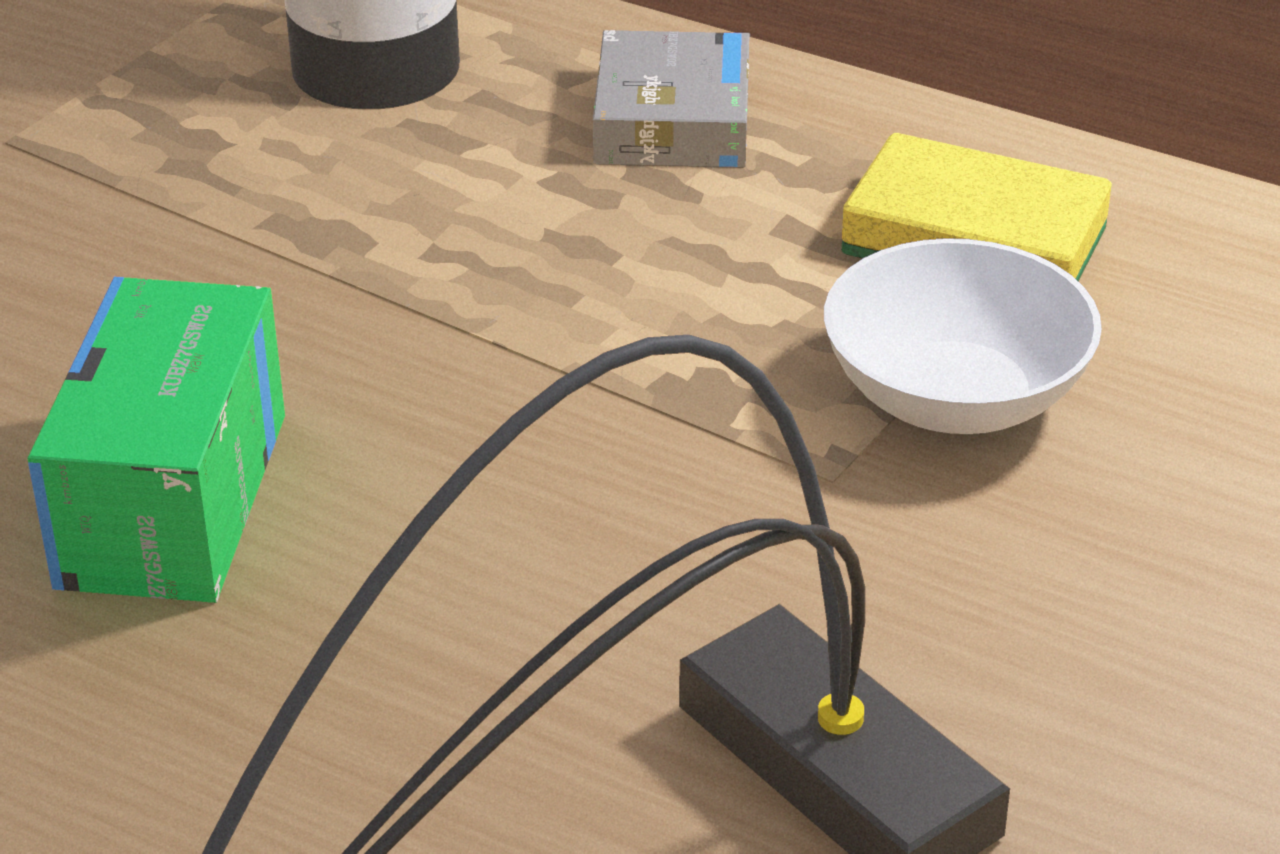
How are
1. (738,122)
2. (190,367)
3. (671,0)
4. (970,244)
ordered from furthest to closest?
(671,0) → (738,122) → (970,244) → (190,367)

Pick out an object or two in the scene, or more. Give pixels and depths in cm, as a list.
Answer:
- bowl (961, 333): 121.0 cm

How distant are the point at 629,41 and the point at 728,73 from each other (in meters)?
0.06

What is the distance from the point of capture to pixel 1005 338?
1.20 metres

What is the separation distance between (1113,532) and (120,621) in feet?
1.34

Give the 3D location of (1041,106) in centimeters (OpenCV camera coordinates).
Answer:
(42.8, -34.1, 286.4)

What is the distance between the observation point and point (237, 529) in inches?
43.64

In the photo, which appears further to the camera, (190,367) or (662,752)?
(190,367)

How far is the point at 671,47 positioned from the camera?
1367 millimetres

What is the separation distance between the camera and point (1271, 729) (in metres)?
1.03

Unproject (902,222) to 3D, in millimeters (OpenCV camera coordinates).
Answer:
(122, -95, 1246)

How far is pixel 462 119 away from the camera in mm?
1366

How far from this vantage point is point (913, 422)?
1143mm

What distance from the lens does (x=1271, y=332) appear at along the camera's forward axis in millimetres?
1223

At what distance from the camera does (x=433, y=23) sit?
4.464 feet

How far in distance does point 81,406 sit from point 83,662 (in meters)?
0.10

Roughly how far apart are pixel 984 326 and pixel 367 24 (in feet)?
1.17

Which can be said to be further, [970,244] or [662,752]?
[970,244]
